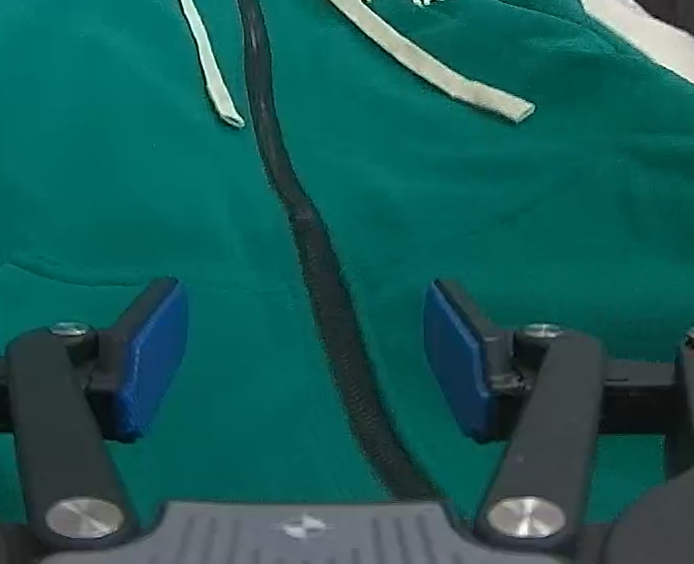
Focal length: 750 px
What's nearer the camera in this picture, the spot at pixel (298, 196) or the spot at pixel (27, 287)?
The spot at pixel (27, 287).
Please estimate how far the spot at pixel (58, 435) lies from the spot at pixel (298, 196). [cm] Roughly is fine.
26 centimeters.
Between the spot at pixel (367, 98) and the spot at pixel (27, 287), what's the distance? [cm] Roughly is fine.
22 centimeters.
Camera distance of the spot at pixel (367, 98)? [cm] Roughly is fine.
40 centimeters.
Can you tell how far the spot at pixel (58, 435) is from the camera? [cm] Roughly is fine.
8 centimeters.
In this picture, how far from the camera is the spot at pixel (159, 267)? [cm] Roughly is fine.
28 centimeters.
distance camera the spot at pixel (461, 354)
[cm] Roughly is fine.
12 centimeters.
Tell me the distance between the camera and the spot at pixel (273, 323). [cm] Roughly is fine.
28 centimeters.
